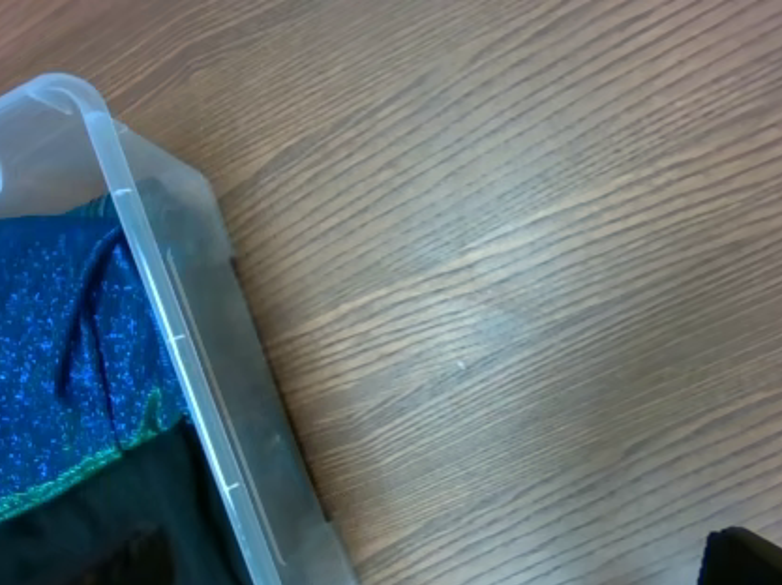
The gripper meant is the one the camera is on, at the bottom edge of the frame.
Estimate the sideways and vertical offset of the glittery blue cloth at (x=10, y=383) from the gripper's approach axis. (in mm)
Move 241 mm left and 95 mm down.
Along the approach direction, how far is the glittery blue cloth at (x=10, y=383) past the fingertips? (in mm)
225 mm along the approach axis.
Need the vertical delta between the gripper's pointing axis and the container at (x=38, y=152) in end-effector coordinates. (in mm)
You need 21 mm up.
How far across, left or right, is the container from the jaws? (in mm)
Approximately 241 mm left.
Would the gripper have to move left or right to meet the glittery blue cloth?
left
